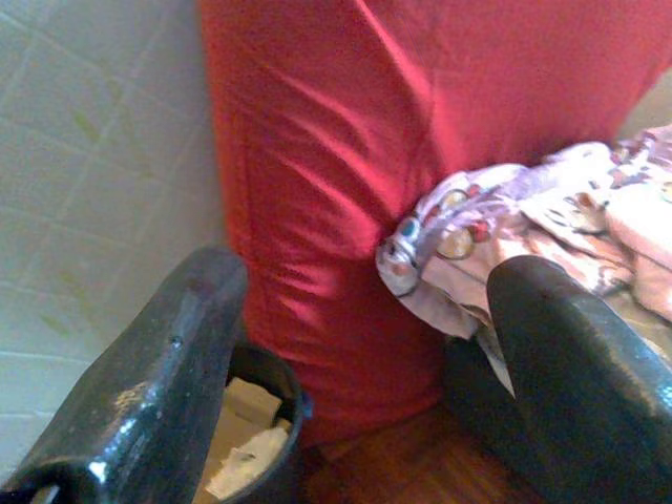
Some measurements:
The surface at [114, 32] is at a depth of 52.3 cm.
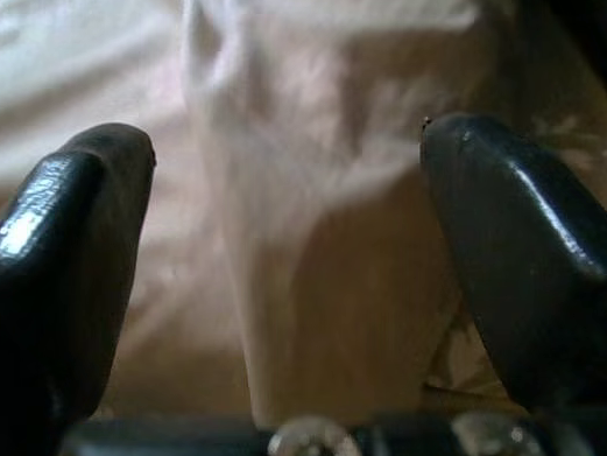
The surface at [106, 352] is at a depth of 7.2 cm.
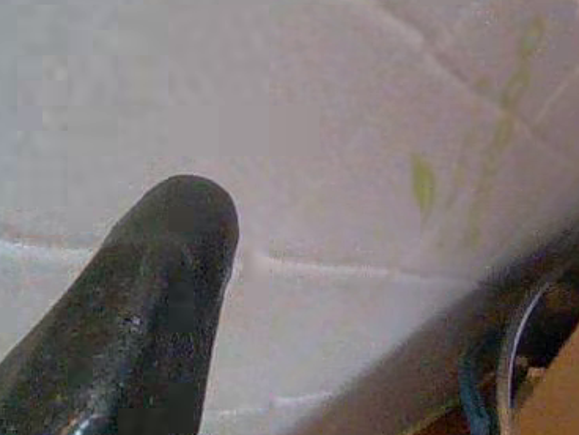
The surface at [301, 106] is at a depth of 19.4 cm.
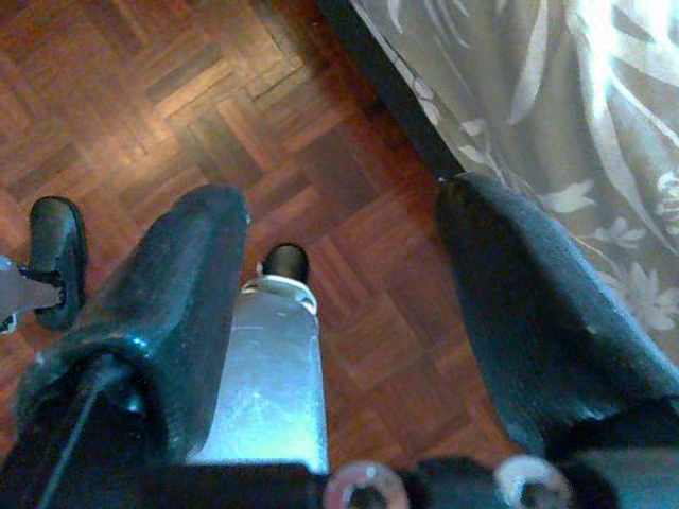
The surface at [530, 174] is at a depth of 36.2 cm.
